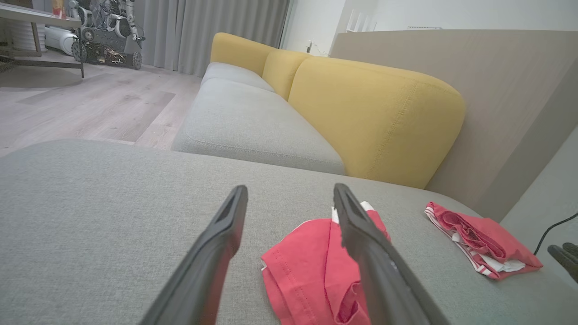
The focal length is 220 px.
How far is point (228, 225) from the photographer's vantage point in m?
0.080

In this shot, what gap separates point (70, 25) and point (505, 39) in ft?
8.092

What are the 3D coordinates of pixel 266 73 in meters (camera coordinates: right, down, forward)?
(-0.244, -1.077, 2.399)

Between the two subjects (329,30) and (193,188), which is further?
(329,30)

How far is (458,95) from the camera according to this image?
702 millimetres

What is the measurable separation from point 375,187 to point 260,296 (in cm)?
41.8

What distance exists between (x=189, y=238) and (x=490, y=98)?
948 millimetres

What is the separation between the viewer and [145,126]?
133.9 centimetres

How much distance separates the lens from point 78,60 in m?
2.219

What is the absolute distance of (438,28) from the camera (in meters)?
1.189

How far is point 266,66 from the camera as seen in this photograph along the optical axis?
8.289 feet

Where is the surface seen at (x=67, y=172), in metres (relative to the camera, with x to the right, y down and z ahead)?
(-0.317, 0.000, 0.301)

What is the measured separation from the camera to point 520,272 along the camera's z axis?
1.255ft

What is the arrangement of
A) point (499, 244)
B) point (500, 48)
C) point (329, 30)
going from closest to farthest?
point (499, 244), point (500, 48), point (329, 30)

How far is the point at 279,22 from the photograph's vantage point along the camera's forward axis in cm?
327.8

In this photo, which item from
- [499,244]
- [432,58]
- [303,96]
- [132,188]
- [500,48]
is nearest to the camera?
[132,188]

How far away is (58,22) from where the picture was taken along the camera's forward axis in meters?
1.379

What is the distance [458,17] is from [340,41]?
2.613 feet

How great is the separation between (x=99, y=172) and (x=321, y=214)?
344 millimetres

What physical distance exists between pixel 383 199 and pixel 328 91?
0.740 m

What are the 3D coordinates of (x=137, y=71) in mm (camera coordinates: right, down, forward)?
(-1810, -1216, 2579)

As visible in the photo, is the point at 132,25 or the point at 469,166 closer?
the point at 469,166

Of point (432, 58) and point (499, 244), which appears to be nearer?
point (499, 244)
